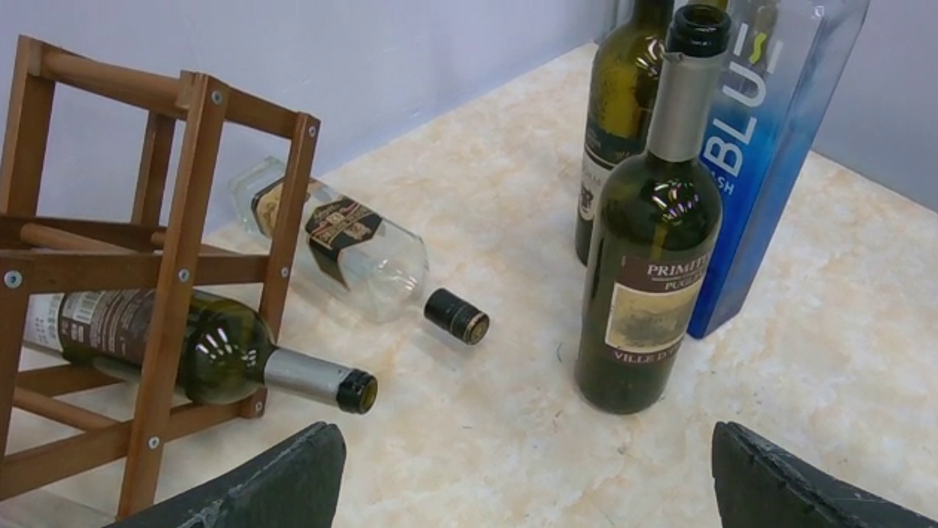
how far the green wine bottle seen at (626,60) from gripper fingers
Distance is 38.1 centimeters.
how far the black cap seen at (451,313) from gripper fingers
Distance is 36.6 centimeters.
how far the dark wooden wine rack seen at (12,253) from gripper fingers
Distance is 27.3 centimeters.
